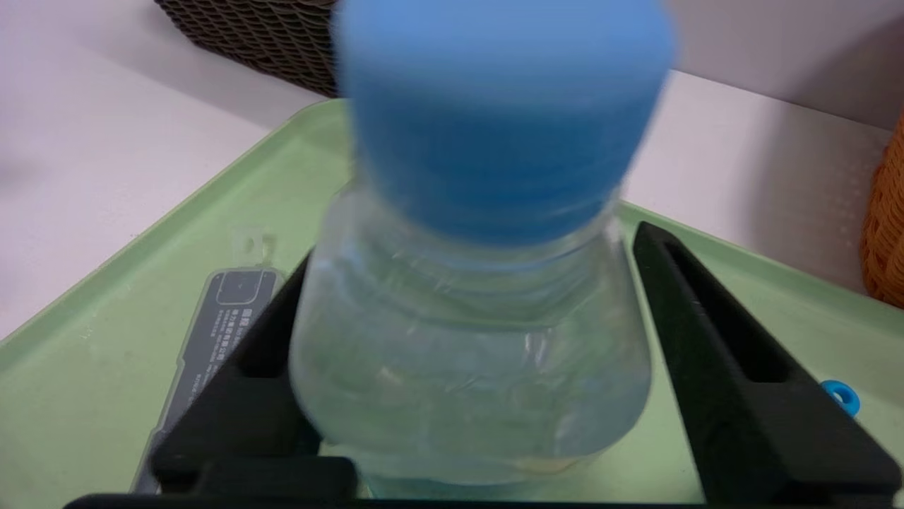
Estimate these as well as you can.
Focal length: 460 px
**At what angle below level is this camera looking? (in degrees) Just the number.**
53

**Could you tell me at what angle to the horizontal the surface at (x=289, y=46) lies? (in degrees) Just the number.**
72

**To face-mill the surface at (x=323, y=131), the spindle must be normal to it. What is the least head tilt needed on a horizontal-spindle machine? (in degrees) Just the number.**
86

